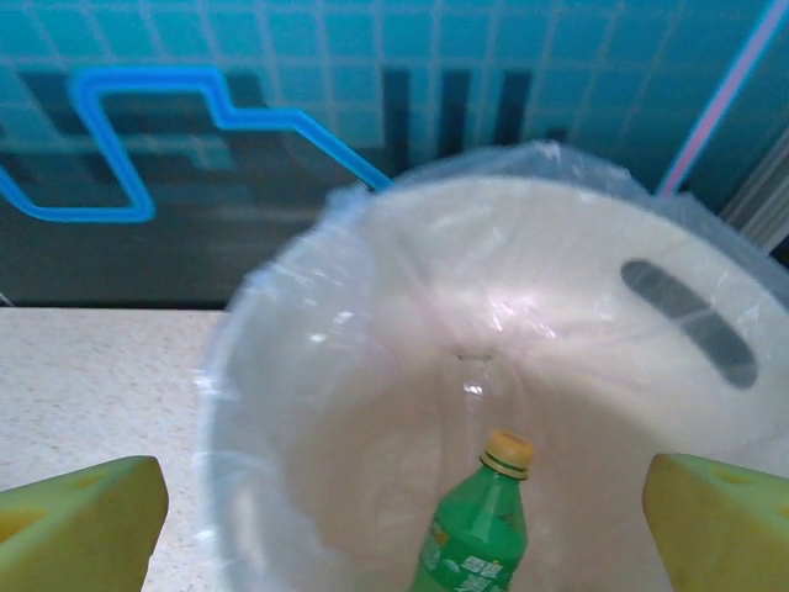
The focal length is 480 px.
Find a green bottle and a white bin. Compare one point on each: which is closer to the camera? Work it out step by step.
Green bottle: at (475, 535), depth ≈ 28.9 cm
White bin: at (692, 307), depth ≈ 25.3 cm
Comparison: 25.3 < 28.9
Closer: white bin
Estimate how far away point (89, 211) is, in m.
0.451
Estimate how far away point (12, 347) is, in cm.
54.5
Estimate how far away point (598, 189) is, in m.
0.262
